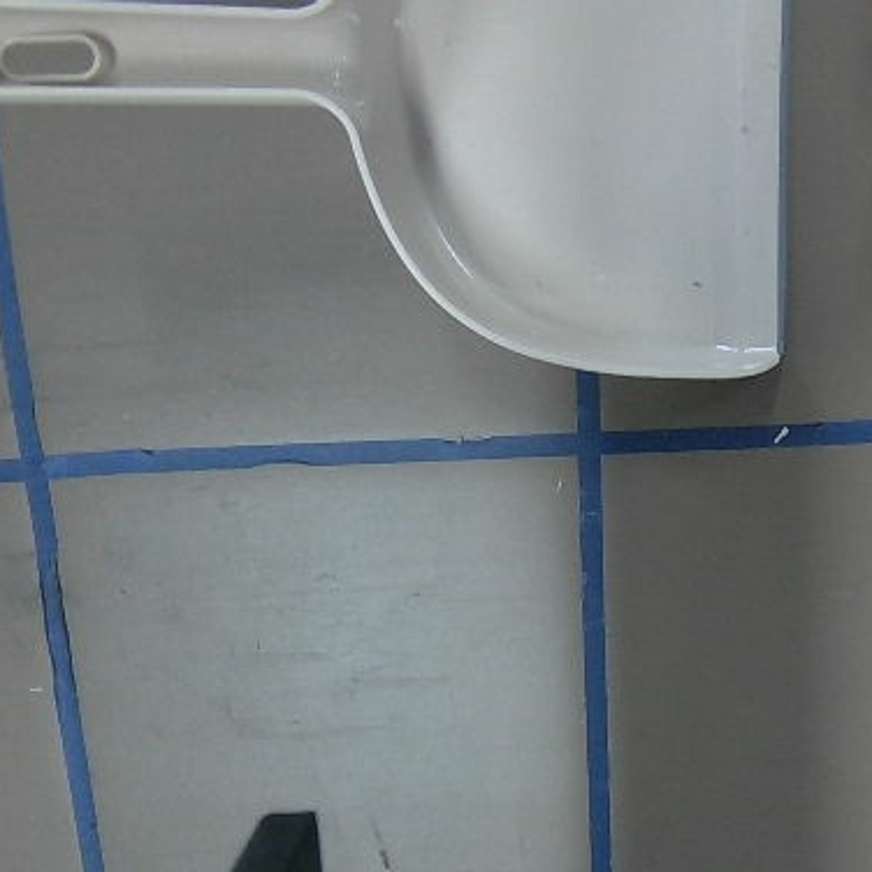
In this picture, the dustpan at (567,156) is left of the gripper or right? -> left
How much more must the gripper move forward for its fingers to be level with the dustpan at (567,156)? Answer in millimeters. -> 312 millimeters
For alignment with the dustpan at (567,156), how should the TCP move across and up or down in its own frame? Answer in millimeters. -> left 19 millimeters, up 137 millimeters
